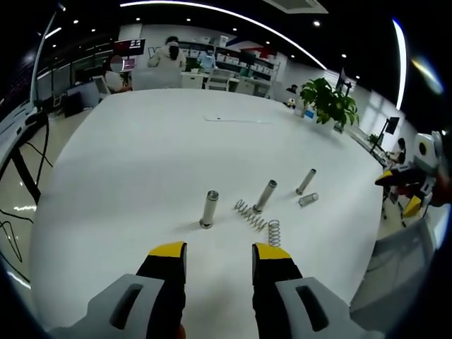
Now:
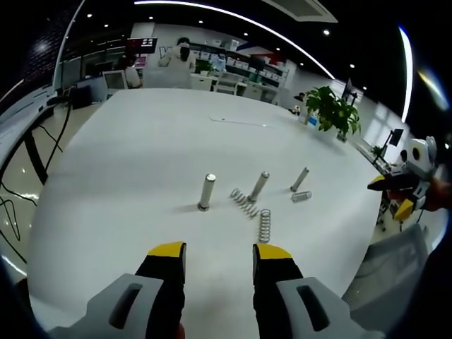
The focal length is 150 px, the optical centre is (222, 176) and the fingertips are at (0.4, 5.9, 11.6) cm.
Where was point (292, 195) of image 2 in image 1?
[299, 199]
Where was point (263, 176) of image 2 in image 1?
[270, 186]
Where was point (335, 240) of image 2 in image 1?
[344, 242]
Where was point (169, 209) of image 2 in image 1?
[169, 229]
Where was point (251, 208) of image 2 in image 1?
[258, 220]
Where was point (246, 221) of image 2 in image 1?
[254, 234]
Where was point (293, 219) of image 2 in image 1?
[302, 226]
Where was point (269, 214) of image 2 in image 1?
[278, 225]
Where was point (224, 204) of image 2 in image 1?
[229, 217]
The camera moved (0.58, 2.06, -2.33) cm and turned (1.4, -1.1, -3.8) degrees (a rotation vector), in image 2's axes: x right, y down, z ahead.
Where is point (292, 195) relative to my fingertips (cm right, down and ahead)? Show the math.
In image 1: (299, 199)
Lens distortion: too large to triangulate
Estimated depth ≈ 26.8 cm
Right of the camera ≈ 13.7 cm
Down from the camera ≈ 3.7 cm
From the fingertips = (right, down, depth) - fingertips = (13.7, 3.7, 26.8) - (0.4, 5.9, 11.6) = (13.3, -2.2, 15.2) cm
Between the fingers? no
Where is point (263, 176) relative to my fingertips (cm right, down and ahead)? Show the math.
In image 1: (270, 186)
Lens distortion: small
With the camera's turn undone = (270, 186) rotated by (-1.4, 1.1, 3.8) degrees = (272, 193)
Disparity in y = 193 - 176 = 17 px
Pixels from centre = 193 - 176 = 17 px
Depth = (focal length * move down - pixels from centre * move ahead) / disparity = (150 * 2.06 - 17 * (-2.33)) / 17 = (309 - (-39.61)) / 17 = 348.61 / 17 = 20.5 cm
Right of the camera ≈ 5.8 cm
Down from the camera ≈ 0.1 cm
From the fingertips = (right, down, depth) - fingertips = (5.8, 0.1, 20.5) - (0.4, 5.9, 11.6) = (5.4, -5.8, 8.9) cm
Between the fingers? no
